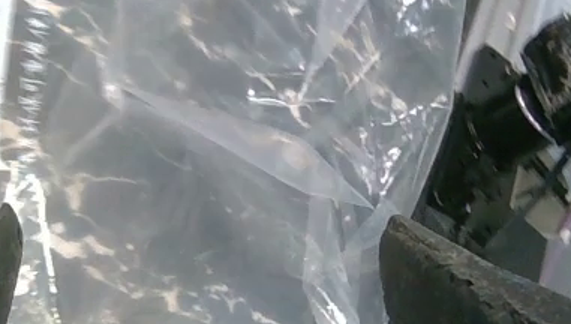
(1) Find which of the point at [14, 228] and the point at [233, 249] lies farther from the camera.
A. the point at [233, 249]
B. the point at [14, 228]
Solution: A
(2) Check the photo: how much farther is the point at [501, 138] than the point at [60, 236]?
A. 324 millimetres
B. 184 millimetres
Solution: B
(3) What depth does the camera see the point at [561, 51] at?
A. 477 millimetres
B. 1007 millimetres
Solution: A
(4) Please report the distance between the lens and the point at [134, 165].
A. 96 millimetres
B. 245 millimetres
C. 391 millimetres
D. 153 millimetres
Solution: C
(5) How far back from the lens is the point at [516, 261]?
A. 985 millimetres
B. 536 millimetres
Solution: B
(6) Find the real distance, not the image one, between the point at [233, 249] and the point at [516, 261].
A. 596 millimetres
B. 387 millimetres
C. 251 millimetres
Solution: C
